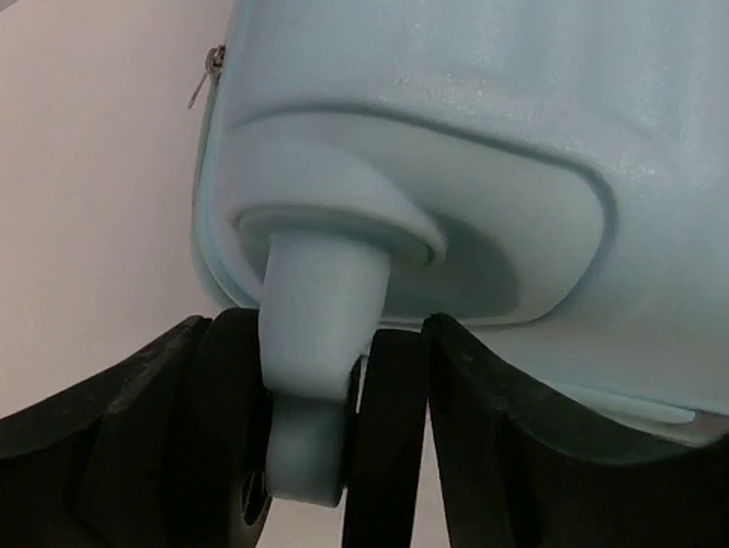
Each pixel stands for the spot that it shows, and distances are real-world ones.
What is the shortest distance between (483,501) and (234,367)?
5.4 cm

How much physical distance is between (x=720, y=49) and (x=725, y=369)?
90 millimetres

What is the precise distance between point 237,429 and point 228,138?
60 mm

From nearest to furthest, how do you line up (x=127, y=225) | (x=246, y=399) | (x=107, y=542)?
(x=107, y=542), (x=246, y=399), (x=127, y=225)

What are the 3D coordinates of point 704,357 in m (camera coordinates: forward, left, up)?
(0.169, -0.096, -0.023)

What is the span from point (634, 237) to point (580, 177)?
0.068 ft

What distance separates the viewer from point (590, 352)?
174mm

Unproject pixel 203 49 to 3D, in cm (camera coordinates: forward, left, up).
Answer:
(36.1, 10.2, 14.3)

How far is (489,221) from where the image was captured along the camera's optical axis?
12.6 centimetres

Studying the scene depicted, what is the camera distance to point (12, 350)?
30.7cm

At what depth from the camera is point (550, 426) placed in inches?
3.01

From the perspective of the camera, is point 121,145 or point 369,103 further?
point 121,145

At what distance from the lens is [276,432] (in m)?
0.123

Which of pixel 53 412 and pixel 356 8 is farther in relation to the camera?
pixel 356 8

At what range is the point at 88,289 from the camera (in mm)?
321

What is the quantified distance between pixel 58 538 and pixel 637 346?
0.490 feet

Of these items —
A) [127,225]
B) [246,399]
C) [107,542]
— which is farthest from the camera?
[127,225]

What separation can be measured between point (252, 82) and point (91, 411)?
0.071m

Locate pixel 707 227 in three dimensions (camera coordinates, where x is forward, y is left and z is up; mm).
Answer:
(136, -78, 11)

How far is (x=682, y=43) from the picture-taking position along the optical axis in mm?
140

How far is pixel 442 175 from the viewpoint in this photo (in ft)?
0.396

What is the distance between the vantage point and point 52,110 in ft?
1.104

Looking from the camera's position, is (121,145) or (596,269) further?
(121,145)
